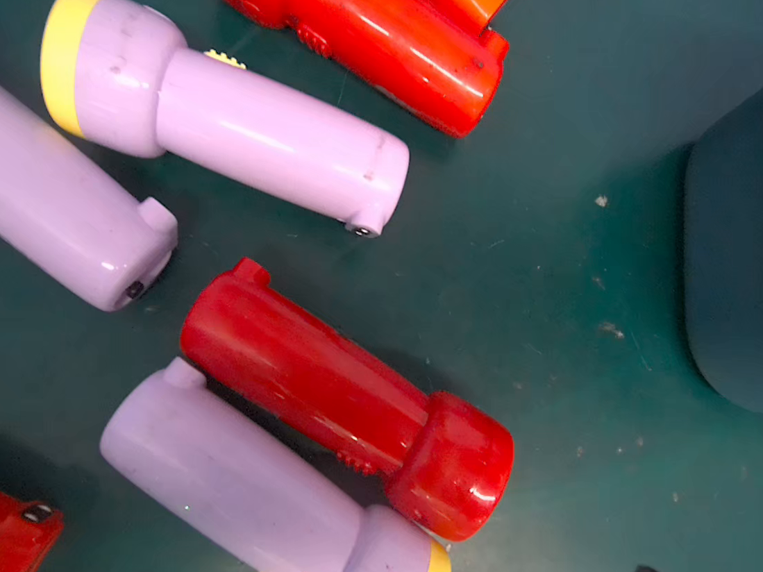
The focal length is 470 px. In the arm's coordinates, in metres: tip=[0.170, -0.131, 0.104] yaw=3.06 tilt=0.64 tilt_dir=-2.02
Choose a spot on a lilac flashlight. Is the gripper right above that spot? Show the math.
Lilac flashlight: pixel (264, 509)
Going straight down, the gripper lands at: (340, 488)
Error right in the picture ≈ -0.025 m
Error up in the picture ≈ -0.003 m
Picture right, in the arm's axes = (cos(yaw), sin(yaw)) = (cos(3.06), sin(3.06)) = (-0.997, 0.082)
Picture up, in the arm's axes = (-sin(yaw), cos(yaw)) = (-0.082, -0.997)
Move = error right × picture right + error up × picture up = -0.025 × (-0.997, 0.082) + (-0.003) × (-0.082, -0.997) = (0.025, 0.001) m
Target = tip + move = (0.170, -0.131) + (0.025, 0.001) = (0.195, -0.130) m
Length of the move = √(0.025² + 0.001²) = 0.025 m
Lined up (within 0.02 m)? 0.025 ≥ 0.02, so no
